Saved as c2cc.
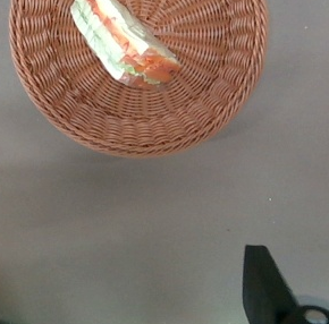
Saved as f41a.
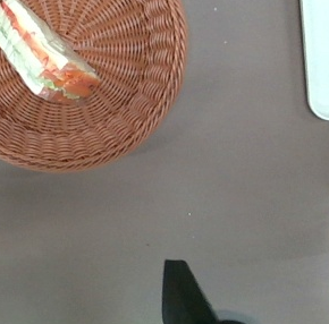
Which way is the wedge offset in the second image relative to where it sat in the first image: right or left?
left
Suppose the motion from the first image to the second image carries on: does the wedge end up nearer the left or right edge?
left
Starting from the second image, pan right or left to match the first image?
left
